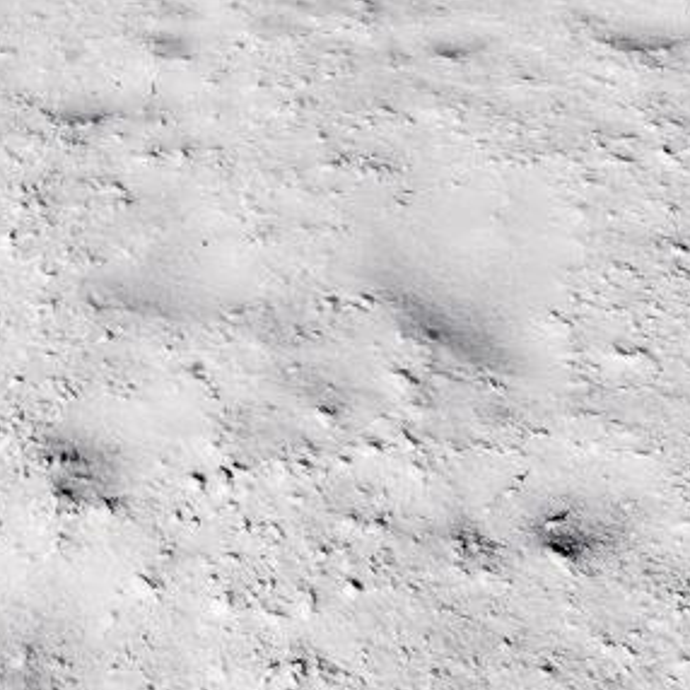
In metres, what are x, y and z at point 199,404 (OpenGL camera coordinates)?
(-0.74, -0.32, -3.93)

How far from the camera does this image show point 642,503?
3.24 m

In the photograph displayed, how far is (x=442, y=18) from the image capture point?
21.4 feet

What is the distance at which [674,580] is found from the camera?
9.77 ft

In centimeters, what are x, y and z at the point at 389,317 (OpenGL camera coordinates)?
(24, 12, -422)

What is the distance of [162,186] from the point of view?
209 inches

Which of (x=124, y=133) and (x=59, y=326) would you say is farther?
(x=124, y=133)

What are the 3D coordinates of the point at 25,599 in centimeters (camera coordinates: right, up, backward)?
(-140, -112, -326)

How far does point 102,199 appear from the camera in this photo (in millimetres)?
5295

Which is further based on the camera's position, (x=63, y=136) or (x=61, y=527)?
(x=63, y=136)

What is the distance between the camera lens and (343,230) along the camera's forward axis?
15.7ft

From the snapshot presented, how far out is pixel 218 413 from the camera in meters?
3.87

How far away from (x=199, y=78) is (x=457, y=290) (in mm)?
3109

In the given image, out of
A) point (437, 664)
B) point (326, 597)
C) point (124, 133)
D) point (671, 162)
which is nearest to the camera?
point (437, 664)

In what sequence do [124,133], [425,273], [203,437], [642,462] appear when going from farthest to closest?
[124,133]
[425,273]
[203,437]
[642,462]

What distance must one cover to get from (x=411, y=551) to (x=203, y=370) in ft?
5.07

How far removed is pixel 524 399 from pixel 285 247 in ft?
5.88

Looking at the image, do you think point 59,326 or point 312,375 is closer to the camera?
point 312,375

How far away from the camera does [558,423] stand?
3.60 metres

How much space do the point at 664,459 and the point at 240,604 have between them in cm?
197

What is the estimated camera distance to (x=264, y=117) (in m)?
5.78

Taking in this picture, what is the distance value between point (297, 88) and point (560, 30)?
2.03 metres

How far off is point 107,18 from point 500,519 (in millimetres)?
5924
